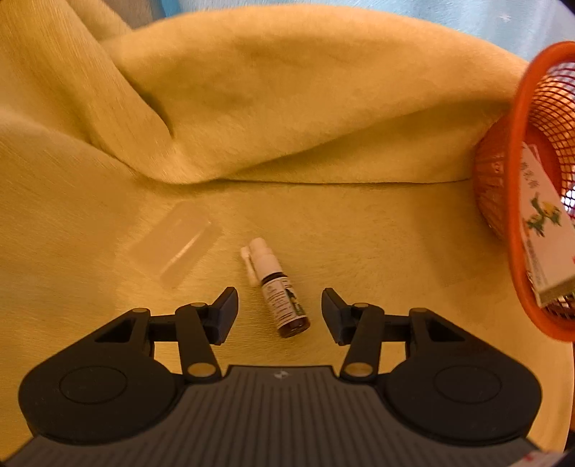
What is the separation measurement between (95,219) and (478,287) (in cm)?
33.9

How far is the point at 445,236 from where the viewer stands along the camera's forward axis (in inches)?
8.75

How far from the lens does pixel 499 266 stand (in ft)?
0.672

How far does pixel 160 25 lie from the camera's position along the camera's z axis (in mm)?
147

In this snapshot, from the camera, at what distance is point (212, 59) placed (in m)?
0.170

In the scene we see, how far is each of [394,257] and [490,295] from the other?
4.34 inches

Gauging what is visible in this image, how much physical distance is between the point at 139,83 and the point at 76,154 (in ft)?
0.258

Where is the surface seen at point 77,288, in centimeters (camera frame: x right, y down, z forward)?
(-15.4, 4.1, 15.6)

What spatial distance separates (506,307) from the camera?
0.185m

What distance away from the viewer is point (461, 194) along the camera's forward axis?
0.243m

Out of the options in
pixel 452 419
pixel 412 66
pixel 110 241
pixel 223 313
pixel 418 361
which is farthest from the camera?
pixel 110 241

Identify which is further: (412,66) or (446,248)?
(446,248)

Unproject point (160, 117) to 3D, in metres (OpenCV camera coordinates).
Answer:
(-0.110, -0.104, 0.209)

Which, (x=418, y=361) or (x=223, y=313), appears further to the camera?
(x=223, y=313)

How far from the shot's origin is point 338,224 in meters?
0.230

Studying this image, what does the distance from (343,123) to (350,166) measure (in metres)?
0.053

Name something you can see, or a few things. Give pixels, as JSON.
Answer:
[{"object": "spray bottle", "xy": [280, 291]}]

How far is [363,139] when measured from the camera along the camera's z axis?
8.92 inches
